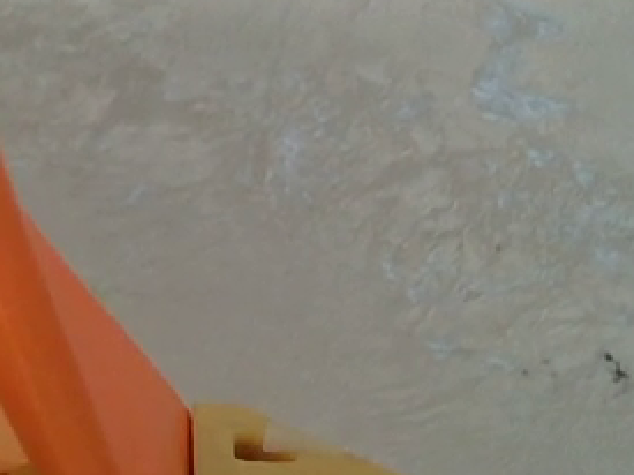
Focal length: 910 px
Query: Distance of the spot at pixel column 506, row 33 from the lens (cm)?
Result: About 33.8 cm.
Query: What distance is the spot at pixel column 296, row 134 from the camera at (cm)?
Result: About 31.5 cm.
Query: Depth estimate for the spot at pixel column 420, row 372, please. Answer in cm.
Result: About 27.4 cm.
Query: Tell which is farther away: the spot at pixel column 208, row 70 or the spot at pixel column 204, row 298.
Result: The spot at pixel column 208, row 70.
